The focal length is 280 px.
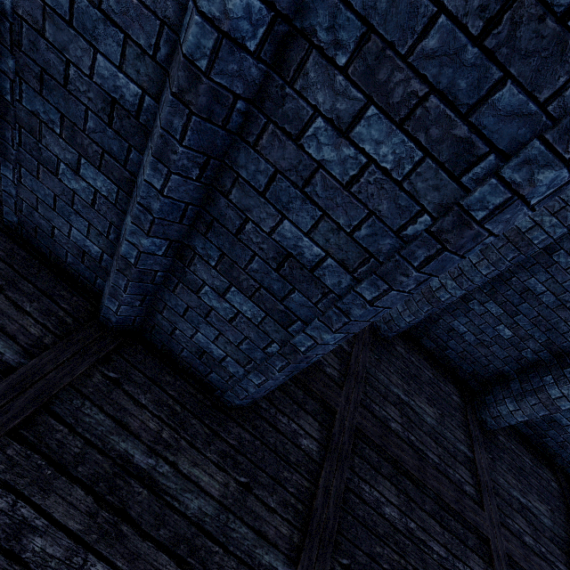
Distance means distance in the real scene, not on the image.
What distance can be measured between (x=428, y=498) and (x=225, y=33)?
17.9ft

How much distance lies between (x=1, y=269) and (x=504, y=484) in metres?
8.10

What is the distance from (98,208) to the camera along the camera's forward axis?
238cm

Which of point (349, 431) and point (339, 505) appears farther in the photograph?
point (349, 431)

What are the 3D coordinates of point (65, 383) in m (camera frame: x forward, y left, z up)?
(2.45, 1.89, -0.85)

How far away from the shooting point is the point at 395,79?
4.20ft

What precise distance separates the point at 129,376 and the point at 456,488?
199 inches

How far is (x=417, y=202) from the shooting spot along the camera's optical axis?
4.90ft

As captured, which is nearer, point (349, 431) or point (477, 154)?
point (477, 154)

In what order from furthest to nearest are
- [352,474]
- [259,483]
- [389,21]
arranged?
[352,474]
[259,483]
[389,21]

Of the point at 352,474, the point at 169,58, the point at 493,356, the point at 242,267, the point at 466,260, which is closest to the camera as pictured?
the point at 169,58

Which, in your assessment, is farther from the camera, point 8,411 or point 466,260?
point 466,260

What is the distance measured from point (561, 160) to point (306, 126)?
3.74ft

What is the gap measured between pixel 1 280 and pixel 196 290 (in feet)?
6.24

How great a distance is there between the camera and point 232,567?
2383 millimetres

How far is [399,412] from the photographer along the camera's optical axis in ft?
15.6

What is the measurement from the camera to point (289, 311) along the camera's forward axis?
7.14ft

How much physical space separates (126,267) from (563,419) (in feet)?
28.9

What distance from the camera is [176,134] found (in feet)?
5.25

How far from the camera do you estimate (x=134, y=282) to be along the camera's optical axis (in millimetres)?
2428

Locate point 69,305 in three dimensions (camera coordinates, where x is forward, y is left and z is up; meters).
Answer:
(2.87, 2.17, -0.20)

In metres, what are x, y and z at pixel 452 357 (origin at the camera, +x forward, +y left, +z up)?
(6.40, -3.77, -1.63)

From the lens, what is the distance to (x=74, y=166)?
7.37ft
